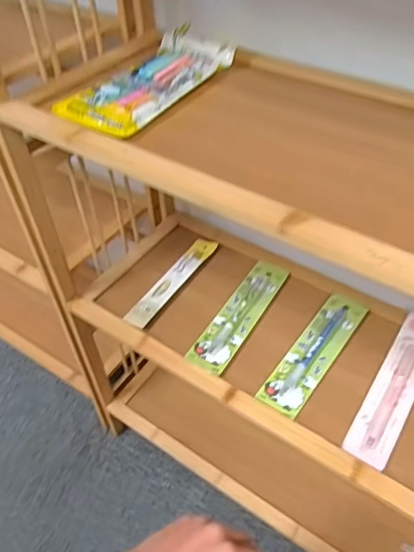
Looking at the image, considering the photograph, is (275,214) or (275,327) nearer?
(275,214)

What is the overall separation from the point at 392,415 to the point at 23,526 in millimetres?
637

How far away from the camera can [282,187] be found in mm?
351

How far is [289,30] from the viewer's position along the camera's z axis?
512 mm

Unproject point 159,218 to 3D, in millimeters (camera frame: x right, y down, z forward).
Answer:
(-74, -89, 740)

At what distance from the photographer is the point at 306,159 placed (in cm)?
37.0

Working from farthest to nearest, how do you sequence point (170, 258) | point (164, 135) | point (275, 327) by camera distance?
point (170, 258)
point (275, 327)
point (164, 135)

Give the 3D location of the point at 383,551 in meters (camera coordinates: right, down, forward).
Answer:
(0.236, 0.368, 0.640)

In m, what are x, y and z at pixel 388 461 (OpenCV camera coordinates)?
(0.180, 0.184, 0.473)

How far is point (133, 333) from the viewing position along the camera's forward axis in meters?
0.583

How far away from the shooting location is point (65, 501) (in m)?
0.820

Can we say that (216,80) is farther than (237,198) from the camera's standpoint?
Yes

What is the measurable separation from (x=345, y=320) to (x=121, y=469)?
507 millimetres

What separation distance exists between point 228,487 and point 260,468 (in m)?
0.060

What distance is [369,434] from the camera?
1.620 ft

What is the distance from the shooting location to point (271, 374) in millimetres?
546

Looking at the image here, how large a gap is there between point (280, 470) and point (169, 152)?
0.514 meters

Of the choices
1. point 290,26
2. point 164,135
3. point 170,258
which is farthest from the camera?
point 170,258

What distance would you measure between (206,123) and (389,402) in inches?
13.83

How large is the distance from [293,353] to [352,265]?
0.291m

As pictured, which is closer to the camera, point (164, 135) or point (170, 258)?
point (164, 135)

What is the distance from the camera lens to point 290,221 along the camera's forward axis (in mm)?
308

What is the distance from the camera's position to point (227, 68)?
0.465 m
